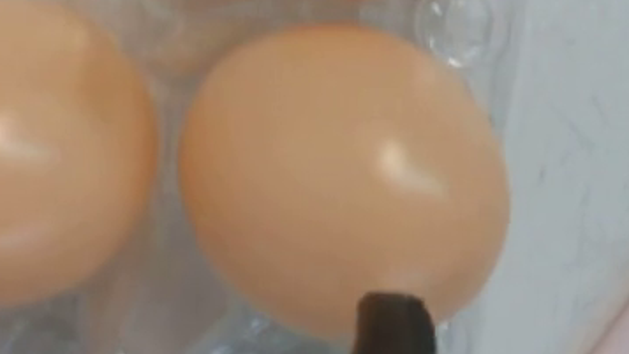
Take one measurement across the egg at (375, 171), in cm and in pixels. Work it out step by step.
Real size ≈ 4.5 cm
Endpoints: (189, 213), (499, 144)
Size in pixels = sqrt((499 - 189)^2 + (213 - 144)^2) = 318 px
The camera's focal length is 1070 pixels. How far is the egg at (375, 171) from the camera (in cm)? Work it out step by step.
Distance = focal length * real size / size in pixels = 1070 * 4.5 / 318 = 15.1 cm
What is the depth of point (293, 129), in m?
0.14
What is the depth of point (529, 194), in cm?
18.9
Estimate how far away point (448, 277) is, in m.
0.14
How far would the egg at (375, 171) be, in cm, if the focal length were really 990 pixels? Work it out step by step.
Distance = focal length * real size / size in pixels = 990 * 4.5 / 318 = 14.0 cm
